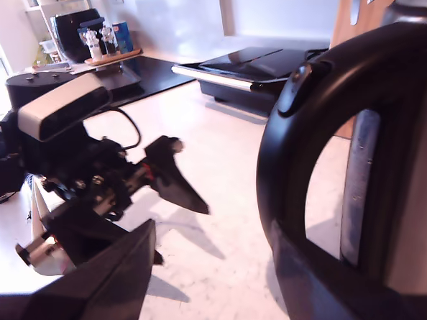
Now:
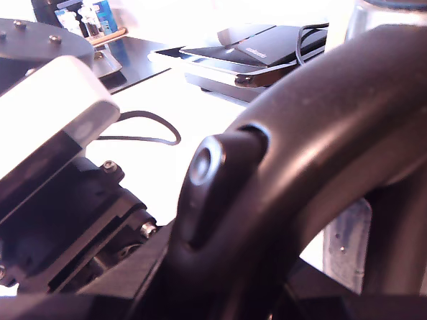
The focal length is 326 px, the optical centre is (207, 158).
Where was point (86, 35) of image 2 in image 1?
[104, 52]
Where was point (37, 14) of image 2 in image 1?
[60, 31]
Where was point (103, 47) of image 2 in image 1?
[119, 63]
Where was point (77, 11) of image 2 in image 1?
[98, 30]
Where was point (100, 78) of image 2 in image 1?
[120, 87]
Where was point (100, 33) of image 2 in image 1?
[117, 51]
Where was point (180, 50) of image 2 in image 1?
[199, 65]
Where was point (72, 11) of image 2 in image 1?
[94, 30]
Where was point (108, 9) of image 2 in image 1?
[127, 31]
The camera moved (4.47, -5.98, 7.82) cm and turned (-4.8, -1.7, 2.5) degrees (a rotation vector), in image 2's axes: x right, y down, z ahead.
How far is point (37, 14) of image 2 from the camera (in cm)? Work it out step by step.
Same point in image 1: (60, 31)
Lens distortion: small
With the camera's turn undone = (60, 31) rotated by (4.8, 1.7, -2.5) degrees = (60, 7)
Disparity in x = 60 − 37 = 23 px
Pixels from centre = 60 − 207 = -147 px
Depth = (focal length × move right − pixels from centre × move ahead) / disparity = (326 × 4.47 − (-147) × 7.82) / 23 = (1457.22 − (-1149.54)) / 23 = 2606.76 / 23 = 113.3 cm
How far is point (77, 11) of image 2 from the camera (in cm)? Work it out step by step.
Same point in image 1: (98, 30)
Lens distortion: small
With the camera's turn undone = (98, 30) rotated by (4.8, 1.7, -2.5) degrees = (99, 4)
Disparity in x = 99 − 77 = 22 px
Pixels from centre = 99 − 207 = -108 px
Depth = (focal length × move right − pixels from centre × move ahead) / disparity = (326 × 4.47 − (-108) × 7.82) / 22 = (1457.22 − (-844.56)) / 22 = 2301.78 / 22 = 104.6 cm
